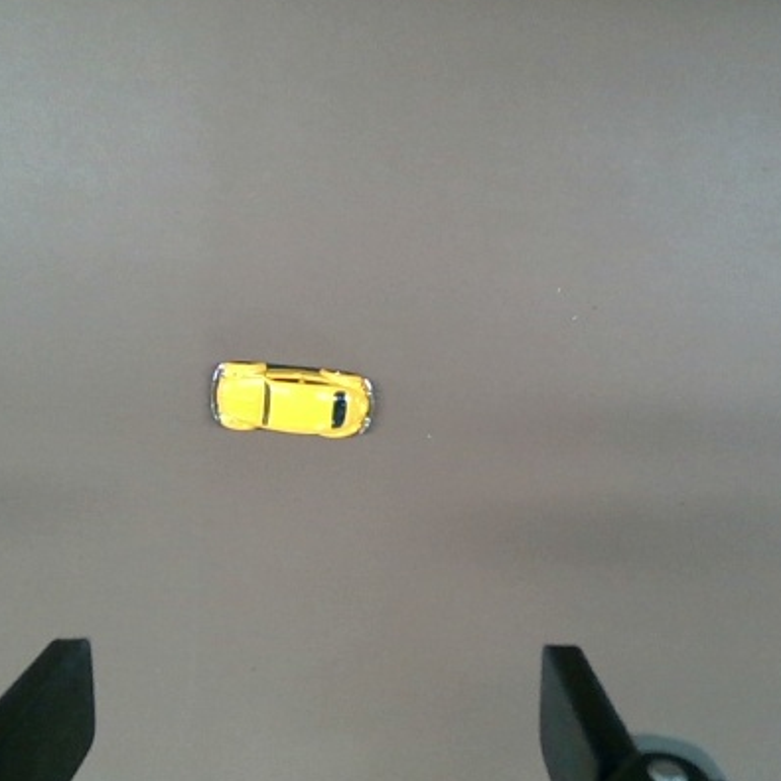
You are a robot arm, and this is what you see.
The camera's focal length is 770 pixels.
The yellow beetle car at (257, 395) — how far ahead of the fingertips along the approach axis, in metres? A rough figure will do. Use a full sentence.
The yellow beetle car at (257, 395) lies ahead of the gripper tips, along the gripper axis, by 0.36 metres.
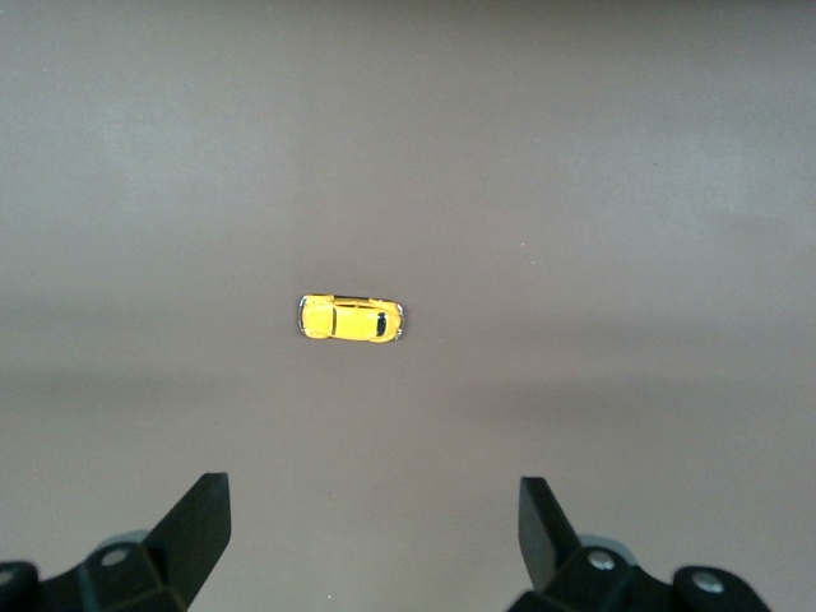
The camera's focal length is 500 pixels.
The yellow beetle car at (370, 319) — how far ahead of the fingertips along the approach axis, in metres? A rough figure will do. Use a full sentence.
The yellow beetle car at (370, 319) lies ahead of the gripper tips, along the gripper axis, by 0.35 metres.
